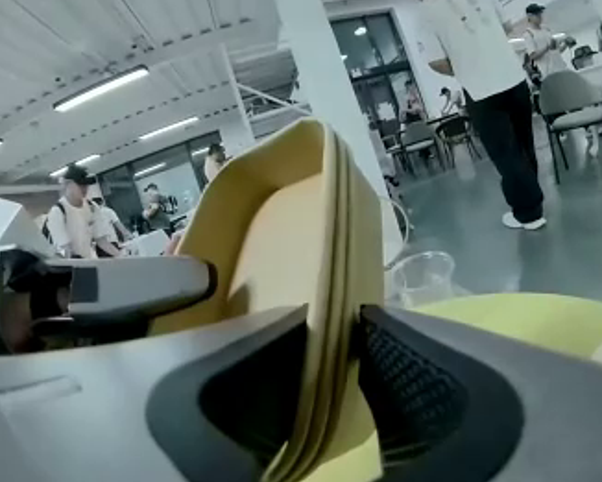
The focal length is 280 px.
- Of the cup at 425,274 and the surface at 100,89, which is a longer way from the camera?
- the surface at 100,89
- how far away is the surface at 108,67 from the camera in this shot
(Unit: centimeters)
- 249.6 cm
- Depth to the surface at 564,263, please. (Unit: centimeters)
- 97.8 cm
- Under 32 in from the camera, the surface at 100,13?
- no
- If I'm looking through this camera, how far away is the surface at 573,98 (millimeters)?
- 1071 mm
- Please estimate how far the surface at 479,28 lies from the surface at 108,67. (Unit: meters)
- 3.588 m
